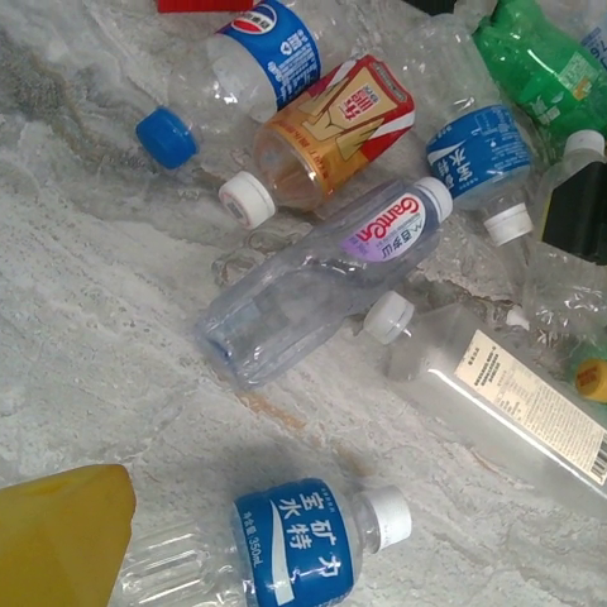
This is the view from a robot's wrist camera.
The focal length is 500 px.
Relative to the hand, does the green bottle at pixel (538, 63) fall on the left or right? right
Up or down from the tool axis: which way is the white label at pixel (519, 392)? down
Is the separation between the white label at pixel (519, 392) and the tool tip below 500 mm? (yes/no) Yes
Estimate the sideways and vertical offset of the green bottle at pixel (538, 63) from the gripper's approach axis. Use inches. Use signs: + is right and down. [4.9, -3.0]
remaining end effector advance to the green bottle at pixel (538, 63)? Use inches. 14.1
